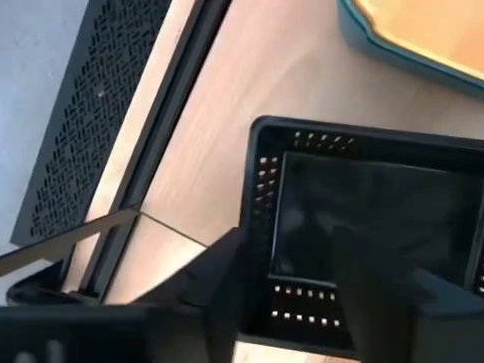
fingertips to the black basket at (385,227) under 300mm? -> Yes.
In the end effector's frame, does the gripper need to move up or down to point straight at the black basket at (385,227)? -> Down.
